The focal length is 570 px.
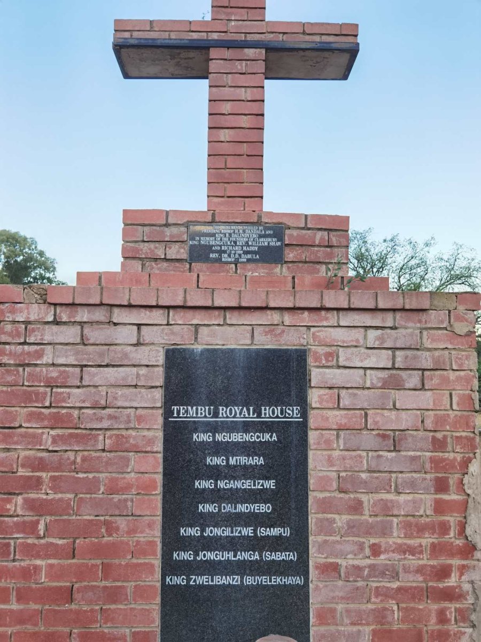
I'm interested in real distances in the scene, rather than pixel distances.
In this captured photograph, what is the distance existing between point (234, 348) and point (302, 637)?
1.30 meters

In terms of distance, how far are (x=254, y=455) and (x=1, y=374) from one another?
1214 millimetres

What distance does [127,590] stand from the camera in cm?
246

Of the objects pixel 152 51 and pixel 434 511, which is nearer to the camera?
pixel 434 511

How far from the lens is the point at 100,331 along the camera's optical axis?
263 cm

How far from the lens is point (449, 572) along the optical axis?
8.22 ft

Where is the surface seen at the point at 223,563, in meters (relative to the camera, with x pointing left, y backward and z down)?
(0.08, -2.50, 1.07)

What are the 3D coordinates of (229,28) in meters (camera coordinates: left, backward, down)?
(0.06, -3.04, -1.57)

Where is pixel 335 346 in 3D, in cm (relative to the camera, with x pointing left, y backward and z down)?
(-45, -265, 12)

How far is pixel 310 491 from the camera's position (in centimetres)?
255

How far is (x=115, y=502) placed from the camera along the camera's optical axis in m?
2.51

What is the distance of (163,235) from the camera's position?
2867mm

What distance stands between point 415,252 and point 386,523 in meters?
21.2

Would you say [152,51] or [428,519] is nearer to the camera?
[428,519]

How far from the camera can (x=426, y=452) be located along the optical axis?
2.59 metres

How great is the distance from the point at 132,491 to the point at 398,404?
1.27 metres

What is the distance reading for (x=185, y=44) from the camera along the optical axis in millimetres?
2988

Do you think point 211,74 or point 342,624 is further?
point 211,74

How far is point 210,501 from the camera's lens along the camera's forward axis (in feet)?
8.34

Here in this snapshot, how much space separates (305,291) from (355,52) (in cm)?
139

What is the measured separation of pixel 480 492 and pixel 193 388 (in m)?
1.38
